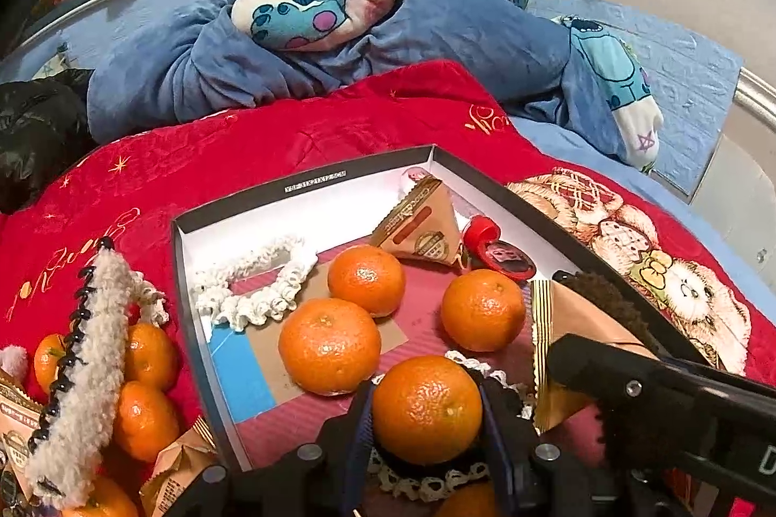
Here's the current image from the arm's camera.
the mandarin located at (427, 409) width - 3.6 cm
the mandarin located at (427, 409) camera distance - 9.6 cm
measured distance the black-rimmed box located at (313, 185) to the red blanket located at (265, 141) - 16.7 cm
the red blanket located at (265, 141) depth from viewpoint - 30.3 cm
